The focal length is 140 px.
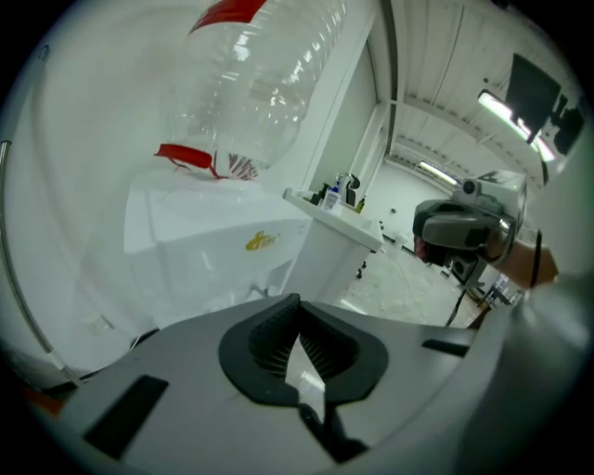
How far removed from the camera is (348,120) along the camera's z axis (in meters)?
1.08

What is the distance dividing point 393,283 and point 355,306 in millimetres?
1186

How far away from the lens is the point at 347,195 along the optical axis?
164.7 cm

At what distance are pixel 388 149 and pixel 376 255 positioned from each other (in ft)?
11.48

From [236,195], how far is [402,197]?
555.8 centimetres

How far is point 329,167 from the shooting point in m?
1.26

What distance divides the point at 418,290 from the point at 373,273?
3.531 ft

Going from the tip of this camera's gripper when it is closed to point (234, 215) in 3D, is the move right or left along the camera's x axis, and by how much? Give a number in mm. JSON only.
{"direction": "left", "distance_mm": 80}

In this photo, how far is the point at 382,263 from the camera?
2565 mm

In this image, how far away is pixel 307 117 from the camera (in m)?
0.53

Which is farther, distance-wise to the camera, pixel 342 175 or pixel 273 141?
pixel 342 175

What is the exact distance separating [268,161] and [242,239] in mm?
155

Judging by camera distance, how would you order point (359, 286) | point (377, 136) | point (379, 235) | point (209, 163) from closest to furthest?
point (209, 163) → point (379, 235) → point (359, 286) → point (377, 136)

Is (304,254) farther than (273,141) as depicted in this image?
Yes

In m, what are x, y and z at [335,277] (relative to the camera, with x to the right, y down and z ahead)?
(0.192, 0.212, 0.661)

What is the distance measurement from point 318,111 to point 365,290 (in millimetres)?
1782

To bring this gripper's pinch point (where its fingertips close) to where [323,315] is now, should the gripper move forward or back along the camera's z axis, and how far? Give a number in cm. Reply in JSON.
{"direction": "back", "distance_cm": 3.0}

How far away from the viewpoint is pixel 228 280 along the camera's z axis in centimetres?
17.1

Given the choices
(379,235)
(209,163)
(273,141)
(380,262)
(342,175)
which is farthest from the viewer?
(380,262)

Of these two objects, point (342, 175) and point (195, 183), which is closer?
point (195, 183)

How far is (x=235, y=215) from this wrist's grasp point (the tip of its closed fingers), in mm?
119

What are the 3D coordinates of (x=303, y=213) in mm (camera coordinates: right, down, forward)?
(13, -43, 282)

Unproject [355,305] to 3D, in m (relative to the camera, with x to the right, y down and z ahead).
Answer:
(0.600, 0.718, 1.267)

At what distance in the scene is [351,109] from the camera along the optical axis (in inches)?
40.44

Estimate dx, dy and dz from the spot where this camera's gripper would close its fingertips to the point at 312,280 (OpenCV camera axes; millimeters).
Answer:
(78, 198, 633)

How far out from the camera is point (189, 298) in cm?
12.8

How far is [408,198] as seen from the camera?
4.00 metres
